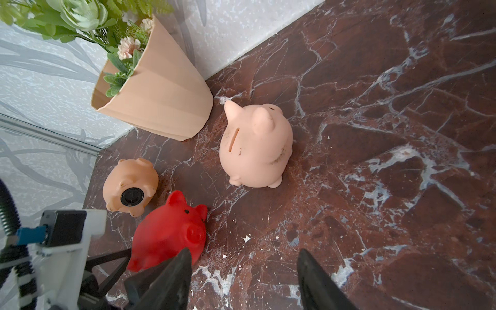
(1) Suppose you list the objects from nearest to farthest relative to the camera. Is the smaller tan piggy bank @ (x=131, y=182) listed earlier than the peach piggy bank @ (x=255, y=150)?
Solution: no
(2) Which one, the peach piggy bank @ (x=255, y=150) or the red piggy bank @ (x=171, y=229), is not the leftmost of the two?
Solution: the peach piggy bank
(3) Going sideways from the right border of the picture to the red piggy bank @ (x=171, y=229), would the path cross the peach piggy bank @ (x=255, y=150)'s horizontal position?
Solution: yes
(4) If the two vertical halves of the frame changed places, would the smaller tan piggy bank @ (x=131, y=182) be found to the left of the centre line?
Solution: no
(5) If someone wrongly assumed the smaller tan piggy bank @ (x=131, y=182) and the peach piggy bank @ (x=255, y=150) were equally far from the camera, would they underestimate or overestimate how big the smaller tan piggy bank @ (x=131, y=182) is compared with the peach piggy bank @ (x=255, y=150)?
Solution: underestimate
